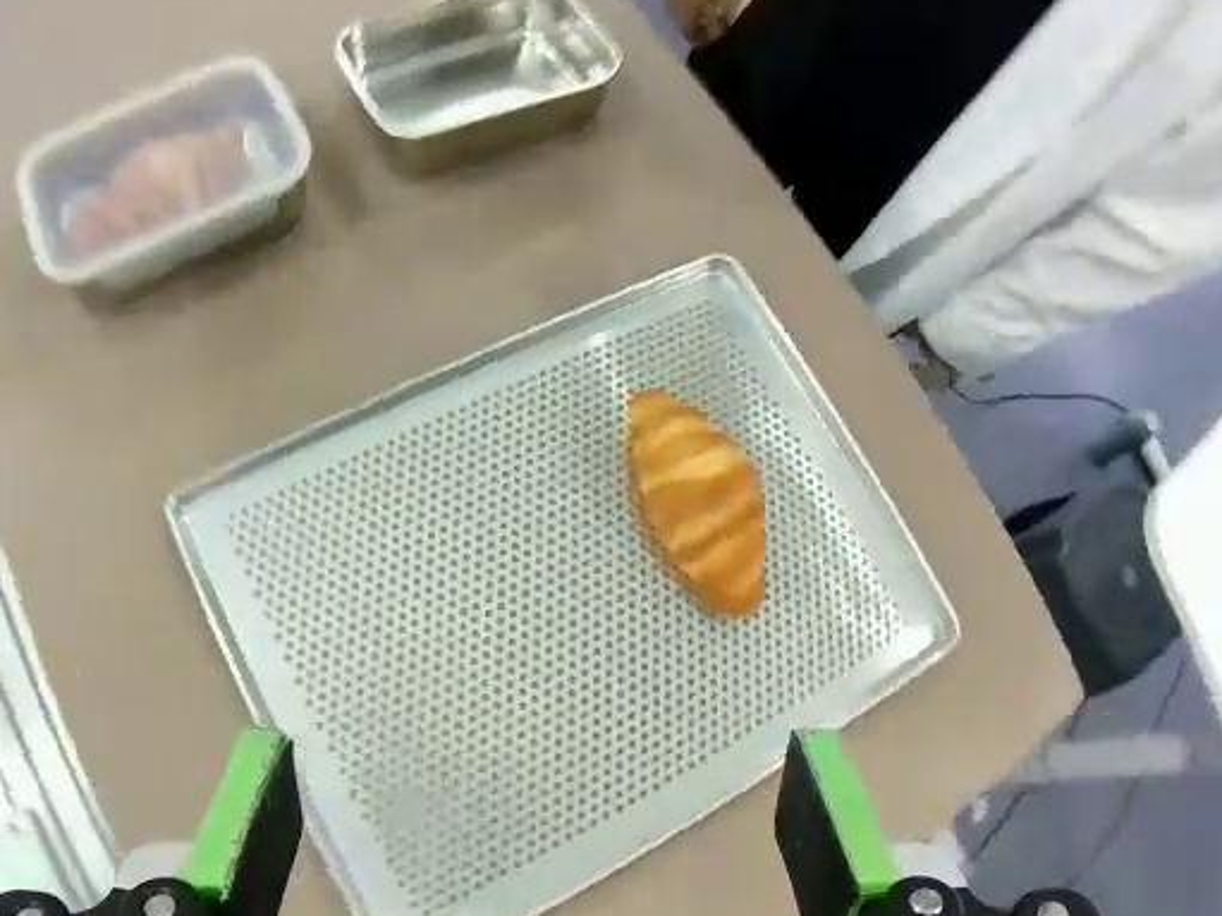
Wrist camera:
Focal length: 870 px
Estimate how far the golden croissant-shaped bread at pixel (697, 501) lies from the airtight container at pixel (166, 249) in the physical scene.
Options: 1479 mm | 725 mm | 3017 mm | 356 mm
356 mm

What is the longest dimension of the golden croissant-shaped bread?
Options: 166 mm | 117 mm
117 mm

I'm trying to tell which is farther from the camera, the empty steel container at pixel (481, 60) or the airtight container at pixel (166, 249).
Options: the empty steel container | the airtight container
the empty steel container

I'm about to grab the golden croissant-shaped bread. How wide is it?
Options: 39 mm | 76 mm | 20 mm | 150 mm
76 mm

